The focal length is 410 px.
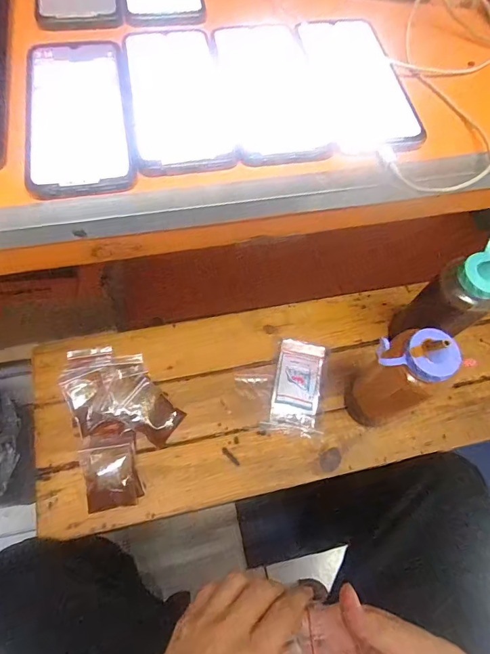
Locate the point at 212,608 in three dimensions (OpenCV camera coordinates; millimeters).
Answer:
(-25, 217, 313)

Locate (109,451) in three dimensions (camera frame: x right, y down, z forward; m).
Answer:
(-0.194, 0.177, 0.579)

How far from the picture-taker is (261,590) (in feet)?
1.060

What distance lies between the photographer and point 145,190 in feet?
1.042

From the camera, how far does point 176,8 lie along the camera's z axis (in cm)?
40.3

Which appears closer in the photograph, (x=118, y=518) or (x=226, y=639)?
(x=226, y=639)

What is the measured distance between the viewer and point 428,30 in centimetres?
42.3

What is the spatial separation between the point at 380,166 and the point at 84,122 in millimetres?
243

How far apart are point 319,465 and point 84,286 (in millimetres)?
505

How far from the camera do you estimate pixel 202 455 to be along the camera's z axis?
60.1cm

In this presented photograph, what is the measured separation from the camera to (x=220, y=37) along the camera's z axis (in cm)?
38.8

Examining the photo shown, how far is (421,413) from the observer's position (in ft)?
2.110

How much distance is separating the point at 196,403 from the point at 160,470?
11.0cm

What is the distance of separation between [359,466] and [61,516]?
43.0 centimetres

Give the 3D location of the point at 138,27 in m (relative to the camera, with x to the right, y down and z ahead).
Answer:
(-0.100, -0.281, 0.381)

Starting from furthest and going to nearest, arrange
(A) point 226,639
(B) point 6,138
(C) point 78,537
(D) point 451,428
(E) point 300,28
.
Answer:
(D) point 451,428 → (C) point 78,537 → (E) point 300,28 → (B) point 6,138 → (A) point 226,639

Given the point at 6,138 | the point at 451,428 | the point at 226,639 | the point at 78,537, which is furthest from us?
the point at 451,428

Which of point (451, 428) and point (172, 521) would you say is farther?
point (172, 521)

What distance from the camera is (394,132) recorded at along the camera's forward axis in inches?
13.87

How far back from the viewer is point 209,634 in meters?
0.295

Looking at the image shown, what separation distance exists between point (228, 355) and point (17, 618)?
42.7 centimetres

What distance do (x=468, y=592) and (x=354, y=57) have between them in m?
0.636

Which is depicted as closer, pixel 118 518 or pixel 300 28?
pixel 300 28
